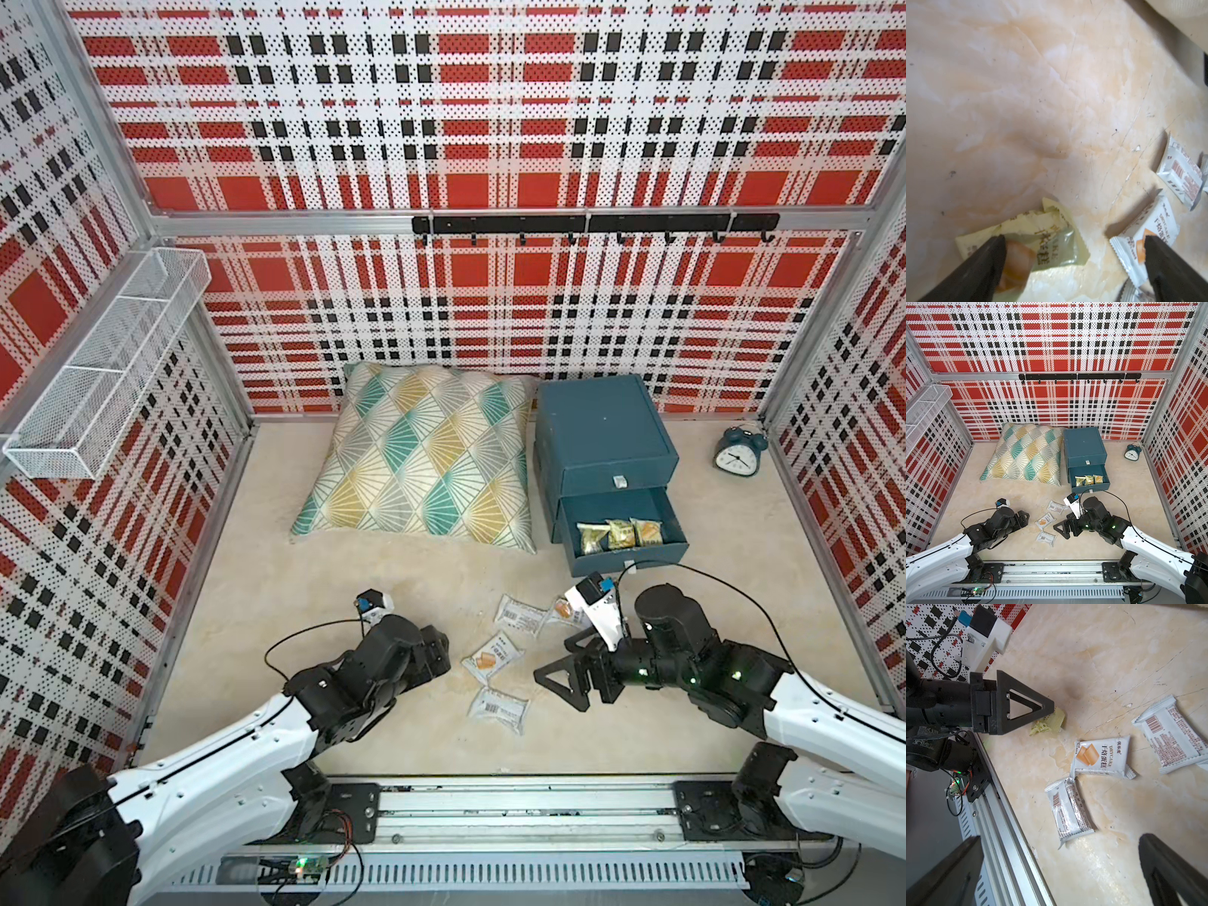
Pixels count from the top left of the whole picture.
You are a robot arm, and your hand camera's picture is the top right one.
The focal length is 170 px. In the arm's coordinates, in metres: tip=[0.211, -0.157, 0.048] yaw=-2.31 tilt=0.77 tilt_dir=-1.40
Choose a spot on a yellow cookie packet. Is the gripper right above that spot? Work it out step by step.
Yellow cookie packet: pixel (1051, 229)
Going straight down, the gripper lands at: (1061, 236)
Offset right in the image ≈ -0.006 m
Offset up in the image ≈ 0.004 m
Image right, in the arm's axes = (cos(yaw), sin(yaw)) = (cos(-2.31), sin(-2.31)) = (-0.674, -0.739)
Image up, in the arm's axes = (-sin(yaw), cos(yaw)) = (0.739, -0.674)
Move = offset right × image right + offset up × image up = -0.006 × (-0.674, -0.739) + 0.004 × (0.739, -0.674) = (0.007, 0.002) m
Target = tip + move = (0.211, -0.157) + (0.007, 0.002) = (0.218, -0.155) m
Distance to move = √(0.007² + 0.002²) = 0.007 m
Lined up (within 0.02 m)? 0.007 < 0.02, so yes
